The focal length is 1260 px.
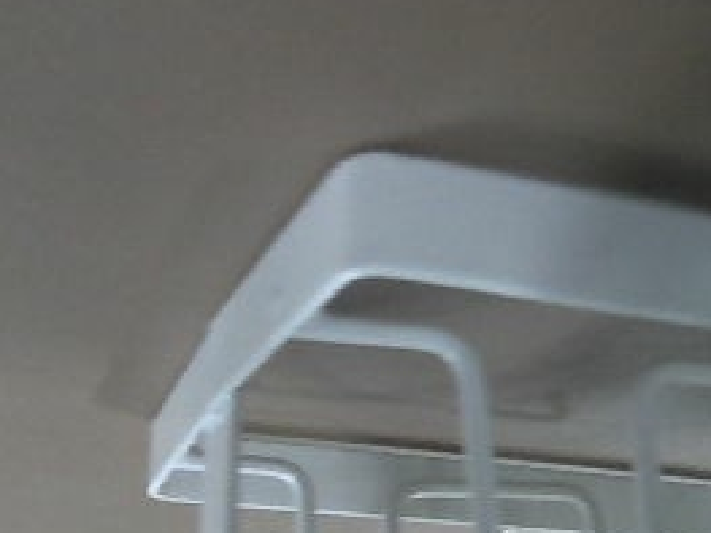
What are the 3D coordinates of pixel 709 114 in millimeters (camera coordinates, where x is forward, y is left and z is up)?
(128, -36, 15)

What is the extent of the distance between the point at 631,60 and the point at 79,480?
217 millimetres

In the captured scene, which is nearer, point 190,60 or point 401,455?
point 190,60

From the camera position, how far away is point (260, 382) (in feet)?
0.716

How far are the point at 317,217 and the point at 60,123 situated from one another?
0.029 metres

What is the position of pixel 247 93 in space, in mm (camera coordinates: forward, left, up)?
(128, 11, 17)

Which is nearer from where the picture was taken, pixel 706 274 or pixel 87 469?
pixel 706 274

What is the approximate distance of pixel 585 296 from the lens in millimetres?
138

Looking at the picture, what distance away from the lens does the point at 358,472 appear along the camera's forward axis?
25.4 centimetres

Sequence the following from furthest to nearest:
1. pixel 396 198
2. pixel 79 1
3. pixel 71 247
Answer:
pixel 71 247 → pixel 396 198 → pixel 79 1

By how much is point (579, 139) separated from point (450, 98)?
1.6 centimetres

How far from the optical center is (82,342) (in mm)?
203

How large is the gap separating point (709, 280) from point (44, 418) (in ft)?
0.488

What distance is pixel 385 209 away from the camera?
13.5 cm

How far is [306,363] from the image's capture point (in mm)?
207

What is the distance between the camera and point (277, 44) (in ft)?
0.390

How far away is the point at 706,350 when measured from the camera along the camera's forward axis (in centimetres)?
19.0

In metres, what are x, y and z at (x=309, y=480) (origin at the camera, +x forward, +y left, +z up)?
(0.242, 0.009, -0.041)

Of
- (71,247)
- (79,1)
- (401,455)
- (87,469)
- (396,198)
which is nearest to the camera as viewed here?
(79,1)

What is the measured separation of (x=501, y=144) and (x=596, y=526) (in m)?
0.130

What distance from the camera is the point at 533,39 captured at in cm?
11.6
